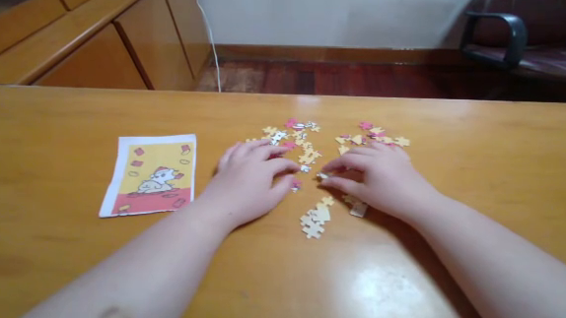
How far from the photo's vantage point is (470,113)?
0.509 m

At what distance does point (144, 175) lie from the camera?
1.384 feet

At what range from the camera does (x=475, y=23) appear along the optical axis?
132.8 centimetres

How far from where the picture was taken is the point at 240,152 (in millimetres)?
411

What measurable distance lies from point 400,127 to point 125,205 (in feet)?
1.363

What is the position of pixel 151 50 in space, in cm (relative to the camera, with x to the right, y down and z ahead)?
(-49.8, -54.5, 106.6)

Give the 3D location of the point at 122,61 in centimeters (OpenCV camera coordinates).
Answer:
(-49.7, -39.8, 87.7)

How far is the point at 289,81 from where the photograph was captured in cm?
172.0

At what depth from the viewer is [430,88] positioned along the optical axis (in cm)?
194.4

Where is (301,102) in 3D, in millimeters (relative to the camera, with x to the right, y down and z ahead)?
(31, -132, 523)

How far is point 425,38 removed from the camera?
1636 millimetres

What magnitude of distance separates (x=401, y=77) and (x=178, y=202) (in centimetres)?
186.5

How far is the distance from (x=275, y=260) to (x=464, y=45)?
169.3 centimetres

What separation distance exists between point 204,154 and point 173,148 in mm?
49

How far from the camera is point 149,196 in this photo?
0.400 meters

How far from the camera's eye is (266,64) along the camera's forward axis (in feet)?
5.842
